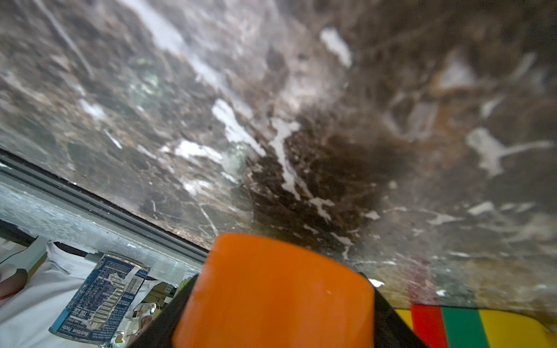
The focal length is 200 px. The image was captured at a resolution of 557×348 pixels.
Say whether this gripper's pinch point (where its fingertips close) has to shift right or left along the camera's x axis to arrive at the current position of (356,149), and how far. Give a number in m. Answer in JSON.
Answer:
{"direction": "right", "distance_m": 0.020}

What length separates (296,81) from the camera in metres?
0.042

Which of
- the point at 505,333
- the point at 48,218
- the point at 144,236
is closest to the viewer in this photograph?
the point at 505,333

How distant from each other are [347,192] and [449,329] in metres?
0.125

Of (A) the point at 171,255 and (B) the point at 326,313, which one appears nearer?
(B) the point at 326,313

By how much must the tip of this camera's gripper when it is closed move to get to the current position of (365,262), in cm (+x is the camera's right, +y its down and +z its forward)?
(4.7, -0.5, 1.1)

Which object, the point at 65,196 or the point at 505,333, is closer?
the point at 505,333

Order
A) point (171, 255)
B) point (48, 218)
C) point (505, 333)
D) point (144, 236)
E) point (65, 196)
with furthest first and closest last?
1. point (48, 218)
2. point (171, 255)
3. point (144, 236)
4. point (65, 196)
5. point (505, 333)

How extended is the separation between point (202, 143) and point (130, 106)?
0.078 feet

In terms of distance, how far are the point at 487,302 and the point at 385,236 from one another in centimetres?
8.1

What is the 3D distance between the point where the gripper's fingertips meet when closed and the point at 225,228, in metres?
0.047

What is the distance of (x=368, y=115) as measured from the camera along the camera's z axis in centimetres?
4.4

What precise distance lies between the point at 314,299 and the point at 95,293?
0.419 m

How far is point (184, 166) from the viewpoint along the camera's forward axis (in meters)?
0.080

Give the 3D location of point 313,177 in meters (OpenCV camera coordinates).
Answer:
(0.012, 0.002, 0.065)

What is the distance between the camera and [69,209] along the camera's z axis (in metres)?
0.172

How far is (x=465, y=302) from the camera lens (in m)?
0.111

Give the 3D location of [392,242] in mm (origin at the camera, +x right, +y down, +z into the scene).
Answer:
(49, 27, 83)

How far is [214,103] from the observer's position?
0.052m

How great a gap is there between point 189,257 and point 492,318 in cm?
23.9

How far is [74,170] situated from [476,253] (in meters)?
0.202

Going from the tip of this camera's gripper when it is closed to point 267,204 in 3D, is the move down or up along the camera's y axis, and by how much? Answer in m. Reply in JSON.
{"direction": "up", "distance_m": 0.038}

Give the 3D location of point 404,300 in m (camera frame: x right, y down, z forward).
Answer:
(0.089, 0.084, 0.137)

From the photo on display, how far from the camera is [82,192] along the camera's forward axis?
14.1 cm

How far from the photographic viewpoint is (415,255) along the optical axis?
0.086 metres

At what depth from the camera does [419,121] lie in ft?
0.138
